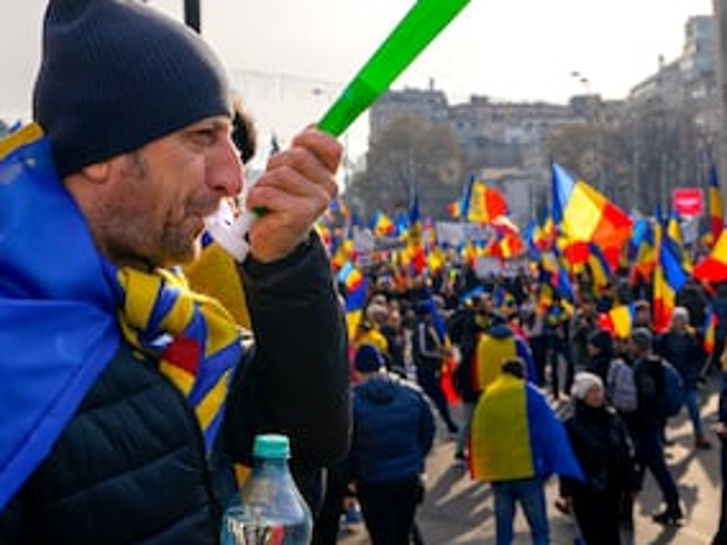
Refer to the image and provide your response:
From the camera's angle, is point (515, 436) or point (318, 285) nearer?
point (318, 285)

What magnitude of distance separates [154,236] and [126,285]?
132mm

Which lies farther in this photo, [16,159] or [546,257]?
[546,257]

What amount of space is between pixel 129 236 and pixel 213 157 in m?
0.20

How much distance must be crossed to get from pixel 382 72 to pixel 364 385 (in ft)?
20.2

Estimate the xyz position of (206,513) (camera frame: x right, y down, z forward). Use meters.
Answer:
(-0.24, 0.37, 1.55)

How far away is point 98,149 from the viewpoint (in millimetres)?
1649

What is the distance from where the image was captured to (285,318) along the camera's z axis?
71.8 inches

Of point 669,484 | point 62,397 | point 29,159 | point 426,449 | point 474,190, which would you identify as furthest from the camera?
point 474,190

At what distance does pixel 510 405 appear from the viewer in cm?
790

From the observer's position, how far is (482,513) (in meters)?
10.5

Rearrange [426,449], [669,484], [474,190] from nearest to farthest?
[426,449]
[669,484]
[474,190]

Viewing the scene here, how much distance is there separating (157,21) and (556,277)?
1618 centimetres

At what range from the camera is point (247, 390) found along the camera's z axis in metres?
1.90

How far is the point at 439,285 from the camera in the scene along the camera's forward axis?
29212 mm

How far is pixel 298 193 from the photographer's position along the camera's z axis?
1.66 m

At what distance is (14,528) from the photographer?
53.3 inches

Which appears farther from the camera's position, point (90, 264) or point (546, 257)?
point (546, 257)

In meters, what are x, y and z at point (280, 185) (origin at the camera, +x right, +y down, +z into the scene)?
(-0.14, -0.15, 1.66)

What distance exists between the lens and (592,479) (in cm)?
783

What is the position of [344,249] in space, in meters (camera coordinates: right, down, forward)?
(-0.43, -0.51, 21.81)

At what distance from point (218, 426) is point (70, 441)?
32 centimetres

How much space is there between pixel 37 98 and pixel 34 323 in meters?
0.50
